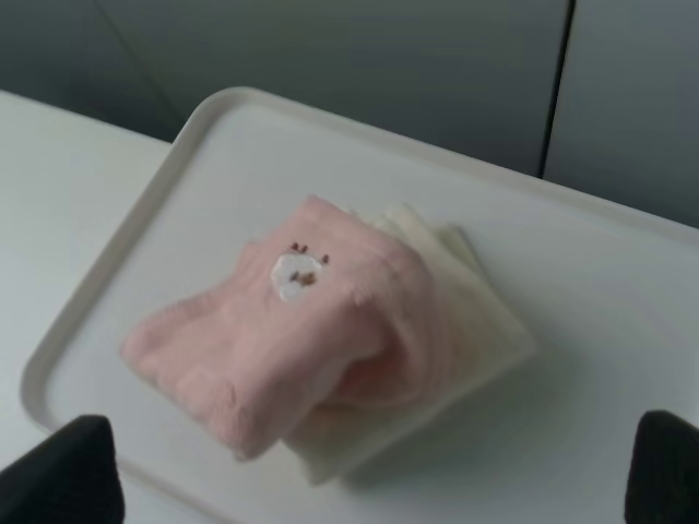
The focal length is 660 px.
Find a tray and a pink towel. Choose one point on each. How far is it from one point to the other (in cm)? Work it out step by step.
Tray: pixel (597, 273), depth ≈ 38.4 cm
Pink towel: pixel (326, 316), depth ≈ 29.0 cm
Offset in the image plane ≈ 15.6 cm
Depth offset = 38.4 − 29.0 = 9.4 cm
Distance = √(offset in the image plane² + depth offset²) = √(15.6² + 9.4²) = 18.2 cm
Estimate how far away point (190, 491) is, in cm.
37.8
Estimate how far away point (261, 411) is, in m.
0.292
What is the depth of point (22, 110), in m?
0.515
